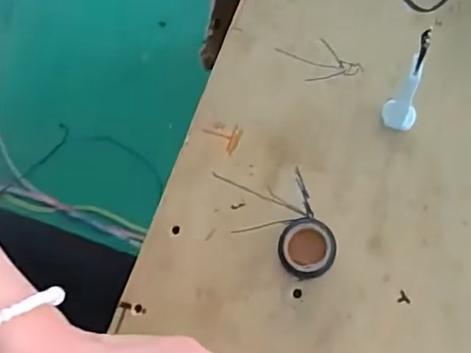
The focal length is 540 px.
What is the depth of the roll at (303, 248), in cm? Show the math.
Edge pixels: (306, 217), (306, 280)
Actual size ~ 5.0 cm
Size in the image = 280 - 217 = 63 px
Depth = focal length * actual size / size in the image = 540 * 5.0 / 63 = 42.9 cm
